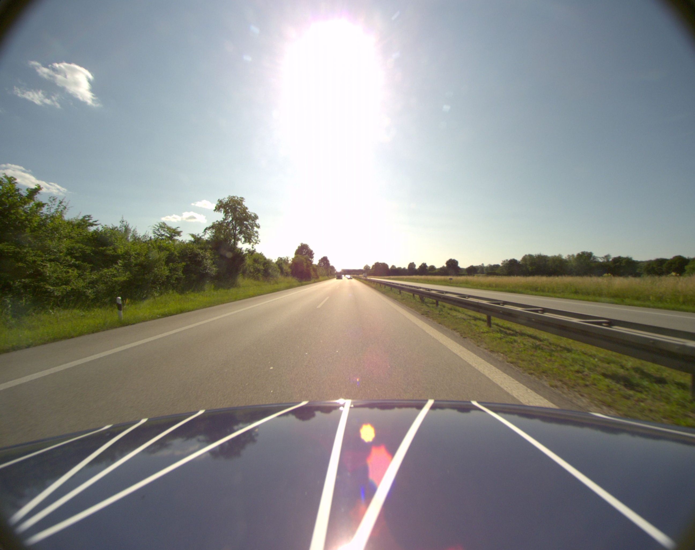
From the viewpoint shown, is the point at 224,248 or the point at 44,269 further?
the point at 224,248

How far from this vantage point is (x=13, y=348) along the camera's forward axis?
604 cm

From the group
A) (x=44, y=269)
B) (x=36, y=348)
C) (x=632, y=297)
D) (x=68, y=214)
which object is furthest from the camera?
(x=632, y=297)

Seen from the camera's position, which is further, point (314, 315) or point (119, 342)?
point (314, 315)

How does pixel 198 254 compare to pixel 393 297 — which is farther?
pixel 198 254

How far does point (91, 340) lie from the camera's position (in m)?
7.07

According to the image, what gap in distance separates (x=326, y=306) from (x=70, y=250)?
42.1 ft

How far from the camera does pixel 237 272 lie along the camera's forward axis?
27.7m

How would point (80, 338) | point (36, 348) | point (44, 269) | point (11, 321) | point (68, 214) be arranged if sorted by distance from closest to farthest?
1. point (36, 348)
2. point (80, 338)
3. point (11, 321)
4. point (44, 269)
5. point (68, 214)

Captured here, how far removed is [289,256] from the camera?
7342cm

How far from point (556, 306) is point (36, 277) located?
24.0 m

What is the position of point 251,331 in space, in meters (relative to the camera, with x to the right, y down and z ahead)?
(-3.03, 1.66, 7.58)

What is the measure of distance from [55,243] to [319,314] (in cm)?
1268

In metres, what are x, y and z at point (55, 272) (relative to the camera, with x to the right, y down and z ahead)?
(-12.64, -0.20, 10.50)

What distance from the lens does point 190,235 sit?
30.2 m

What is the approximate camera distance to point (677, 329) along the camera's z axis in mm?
7425

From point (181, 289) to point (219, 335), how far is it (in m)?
13.5

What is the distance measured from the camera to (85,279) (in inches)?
452

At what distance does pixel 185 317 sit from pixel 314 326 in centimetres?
661

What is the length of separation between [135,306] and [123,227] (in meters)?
11.6

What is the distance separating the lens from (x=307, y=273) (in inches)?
3105

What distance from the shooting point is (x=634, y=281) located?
1744cm

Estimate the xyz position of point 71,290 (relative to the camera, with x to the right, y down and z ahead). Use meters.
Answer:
(-11.50, 0.55, 10.12)
